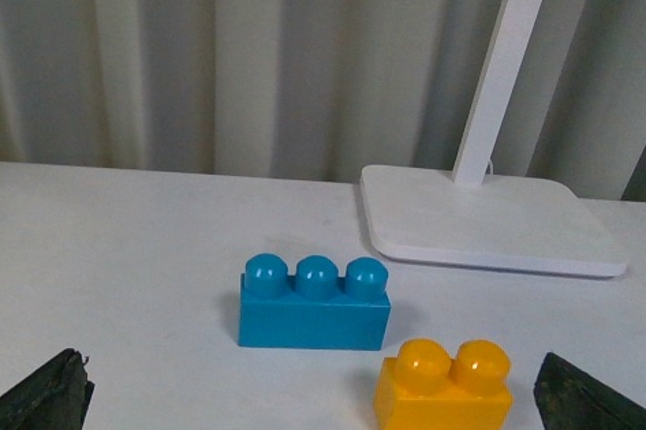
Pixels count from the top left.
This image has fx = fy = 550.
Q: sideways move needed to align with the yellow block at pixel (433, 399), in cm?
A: My estimate is 8.3 cm right.
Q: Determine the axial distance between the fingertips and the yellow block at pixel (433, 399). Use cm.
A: It's 13.2 cm.
